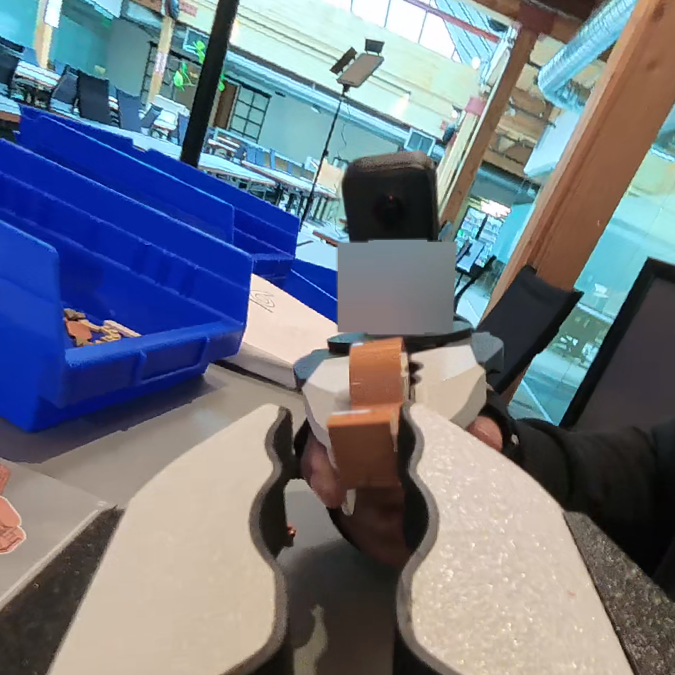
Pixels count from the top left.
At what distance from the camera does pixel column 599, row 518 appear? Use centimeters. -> 36.4 cm
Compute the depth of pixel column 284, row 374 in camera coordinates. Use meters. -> 0.522 m
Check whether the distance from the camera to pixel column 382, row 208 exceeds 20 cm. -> yes
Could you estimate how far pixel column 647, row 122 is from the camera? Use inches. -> 65.3 in
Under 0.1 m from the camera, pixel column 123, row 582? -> yes
